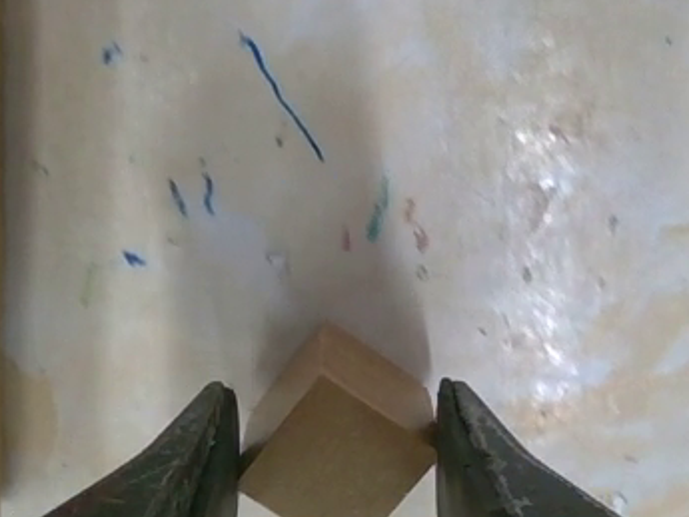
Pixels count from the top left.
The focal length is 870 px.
How far does the spot at pixel [368, 116] lie from the point of view of this shot? Reply in plain English.
Answer: Estimated at 14.9 cm.
Distance of the spot at pixel [68, 174] from the lens? Reply in plain English.
Answer: That's 15.1 cm.
what depth is the spot at pixel [40, 110] at
Reply in plain English.
Answer: Around 14.7 cm.
Is distance camera to the spot at pixel [478, 376] smaller than 10 cm? Answer yes or no.
Answer: No
Work out how far the spot at pixel [68, 174] is from the spot at pixel [478, 376]. Reply in plain English.
Answer: It's about 8.2 cm.
If I drew a straight line from the spot at pixel [40, 110] to the spot at pixel [262, 122], how long would it be? Reply in plain English.
Answer: Best guess: 3.7 cm.
depth from camera for the spot at pixel [76, 108]
Reply in plain English.
Answer: 14.8 cm from the camera.
